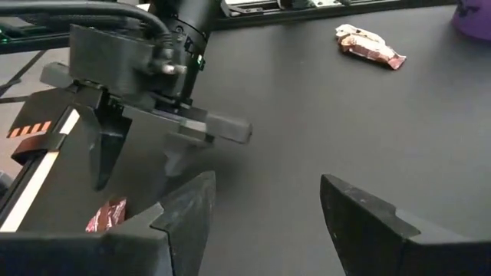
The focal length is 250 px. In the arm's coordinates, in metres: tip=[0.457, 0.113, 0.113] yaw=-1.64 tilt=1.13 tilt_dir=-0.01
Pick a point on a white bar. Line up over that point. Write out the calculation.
White bar: at (12, 222)
Going straight down, the gripper lands at: (282, 267)
Gap right in the image ~ -0.252 m
Gap up in the image ~ 0.045 m
Image right, in the arm's axes = (cos(yaw), sin(yaw)) = (cos(-1.64), sin(-1.64)) = (-0.069, -0.998)
Image up, in the arm's axes = (-sin(yaw), cos(yaw)) = (0.998, -0.069)
Move = gap right * image right + gap up * image up = -0.252 * (-0.069, -0.998) + 0.045 * (0.998, -0.069) = (0.062, 0.248) m
New position = tip + move = (0.457, 0.113) + (0.062, 0.248) = (0.519, 0.361) m
Distance to move = sqrt(0.062**2 + 0.248**2) = 0.256 m
Lined up to begin with (within 0.02 m)? 0.256 >= 0.02, so no
